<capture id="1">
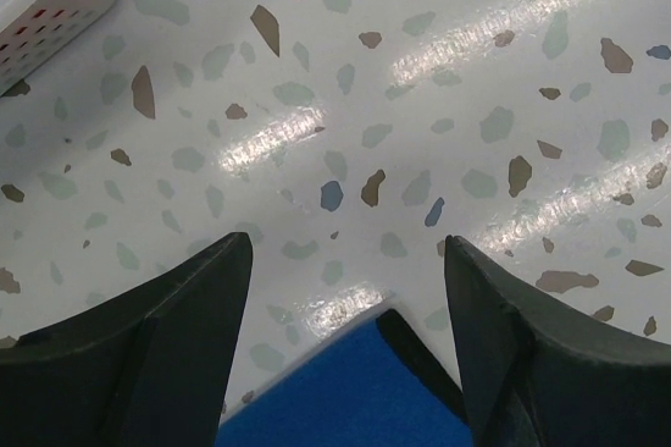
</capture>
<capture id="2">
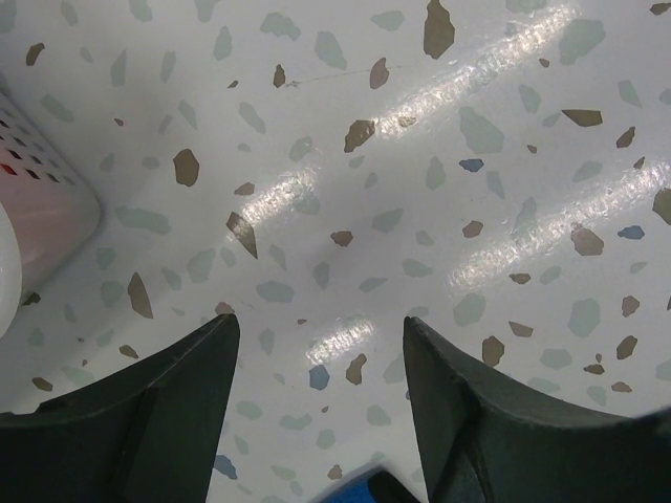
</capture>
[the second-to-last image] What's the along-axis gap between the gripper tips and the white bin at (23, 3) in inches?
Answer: about 2.1 inches
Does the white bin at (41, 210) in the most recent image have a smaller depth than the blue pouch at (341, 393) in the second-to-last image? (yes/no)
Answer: yes
